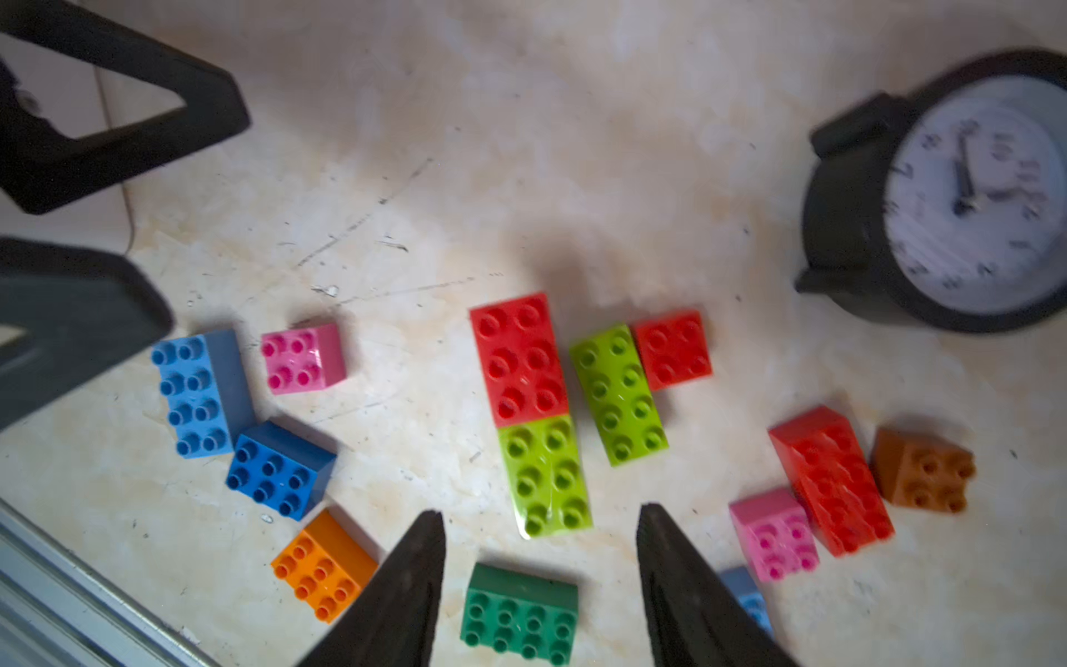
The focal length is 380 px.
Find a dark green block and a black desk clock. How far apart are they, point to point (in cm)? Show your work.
Dark green block: pixel (520, 612), depth ~ 20.8 cm
Black desk clock: pixel (952, 195), depth ~ 16.3 cm
Difference in the image plane ~ 27.7 cm
Depth difference = 20.8 - 16.3 = 4.5 cm
Distance = sqrt(difference in the image plane**2 + depth difference**2) = sqrt(27.7**2 + 4.5**2) = 28.1 cm
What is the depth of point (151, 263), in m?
0.220
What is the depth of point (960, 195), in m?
0.162
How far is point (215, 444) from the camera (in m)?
0.204
